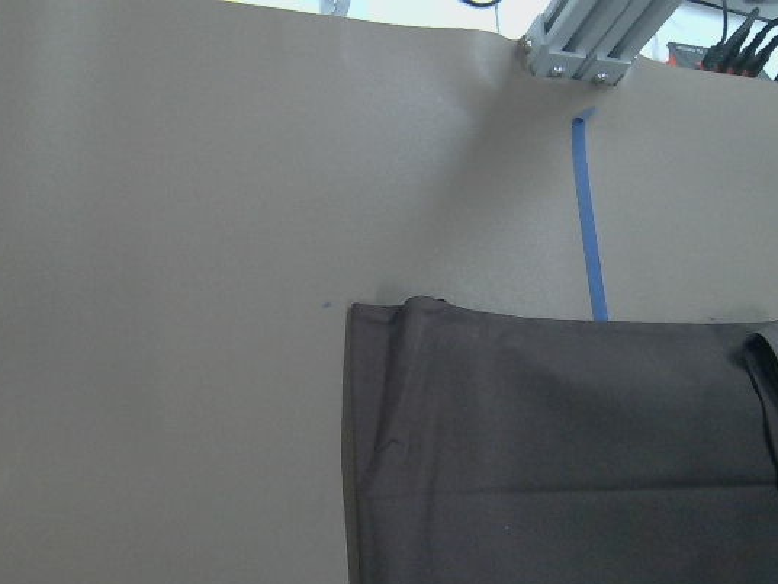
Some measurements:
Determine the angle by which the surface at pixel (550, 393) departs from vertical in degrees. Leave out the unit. 89
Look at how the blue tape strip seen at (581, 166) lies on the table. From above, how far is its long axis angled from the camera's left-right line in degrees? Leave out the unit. 90
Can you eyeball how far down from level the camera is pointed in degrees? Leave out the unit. 62
